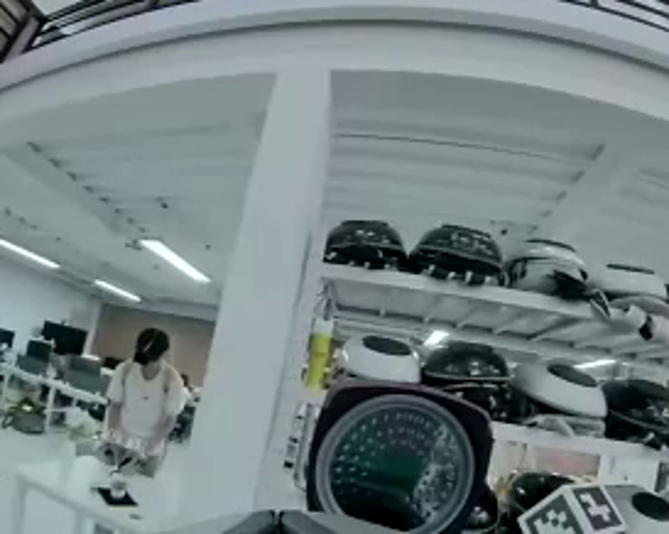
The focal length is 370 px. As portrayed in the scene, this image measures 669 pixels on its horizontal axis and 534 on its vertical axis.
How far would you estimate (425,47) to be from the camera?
1.447m

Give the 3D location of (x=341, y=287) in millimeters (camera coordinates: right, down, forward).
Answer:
(30, 81, 1470)

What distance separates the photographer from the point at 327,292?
5.289 ft

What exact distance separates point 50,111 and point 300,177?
5.510 feet

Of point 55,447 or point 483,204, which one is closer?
point 483,204

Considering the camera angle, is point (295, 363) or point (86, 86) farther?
point (86, 86)

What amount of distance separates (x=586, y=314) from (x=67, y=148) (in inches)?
136.35

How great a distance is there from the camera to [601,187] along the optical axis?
1.967 metres

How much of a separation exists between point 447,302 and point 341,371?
48.2 cm

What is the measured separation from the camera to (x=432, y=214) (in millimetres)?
2944

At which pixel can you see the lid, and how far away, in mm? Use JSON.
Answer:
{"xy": [400, 464], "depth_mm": 494}

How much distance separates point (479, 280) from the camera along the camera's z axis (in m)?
1.189

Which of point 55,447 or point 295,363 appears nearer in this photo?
point 295,363

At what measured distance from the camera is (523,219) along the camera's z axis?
2743 mm

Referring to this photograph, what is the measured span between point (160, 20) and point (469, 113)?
4.950 feet

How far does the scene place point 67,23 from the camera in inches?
92.94

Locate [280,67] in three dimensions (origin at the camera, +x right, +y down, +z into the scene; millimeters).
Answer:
(-202, -841, 1494)

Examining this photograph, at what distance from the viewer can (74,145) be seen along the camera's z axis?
2.510 meters
